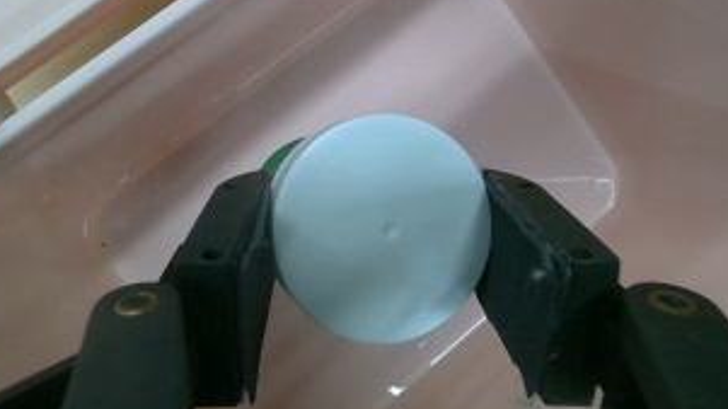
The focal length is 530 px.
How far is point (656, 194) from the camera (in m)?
0.225
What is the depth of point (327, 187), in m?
0.091
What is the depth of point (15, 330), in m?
0.129
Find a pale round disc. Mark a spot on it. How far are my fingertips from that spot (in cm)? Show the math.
Where the fingertips would meet: at (369, 214), depth ≈ 11.4 cm
Pale round disc: at (378, 214), depth ≈ 9.2 cm
Ahead = object depth - fingertip depth = 9.2 - 11.4 = -2.2 cm
Right of the fingertips ≈ 0.0 cm
Down from the fingertips ≈ -0.1 cm
Distance = √(ahead² + right² + down²) = √((-2.2)² + 0.0² + (-0.1)²) = 2.2 cm
